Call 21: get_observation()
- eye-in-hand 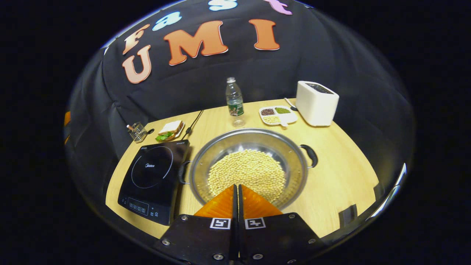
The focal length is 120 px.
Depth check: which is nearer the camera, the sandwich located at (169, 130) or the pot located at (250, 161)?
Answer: The pot is closer to the camera.
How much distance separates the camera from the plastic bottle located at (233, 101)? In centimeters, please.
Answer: It's about 42.1 cm away.
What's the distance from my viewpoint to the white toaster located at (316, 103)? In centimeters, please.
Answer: Maybe 33.7 cm.
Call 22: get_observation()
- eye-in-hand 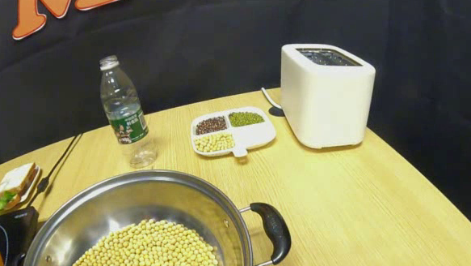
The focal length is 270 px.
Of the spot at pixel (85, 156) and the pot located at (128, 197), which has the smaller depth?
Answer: The pot located at (128, 197) is nearer.
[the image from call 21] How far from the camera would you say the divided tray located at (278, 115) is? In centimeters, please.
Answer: Approximately 49.1 cm.
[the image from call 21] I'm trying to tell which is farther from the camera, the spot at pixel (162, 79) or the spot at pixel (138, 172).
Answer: The spot at pixel (162, 79), I'd say.
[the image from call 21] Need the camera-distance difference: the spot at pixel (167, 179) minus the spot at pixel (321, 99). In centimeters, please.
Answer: -5.0 cm.
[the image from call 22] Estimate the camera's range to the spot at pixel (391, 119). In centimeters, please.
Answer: Somewhere near 75.9 cm.
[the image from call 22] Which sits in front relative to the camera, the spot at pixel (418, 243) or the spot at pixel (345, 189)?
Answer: The spot at pixel (418, 243) is nearer.
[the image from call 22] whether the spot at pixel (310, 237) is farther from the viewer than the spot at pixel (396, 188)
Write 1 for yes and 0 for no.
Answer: 0
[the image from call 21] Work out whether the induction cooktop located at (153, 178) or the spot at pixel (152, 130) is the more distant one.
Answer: The spot at pixel (152, 130) is further away.
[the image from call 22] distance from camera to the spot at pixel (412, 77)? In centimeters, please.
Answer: About 64.8 cm from the camera.
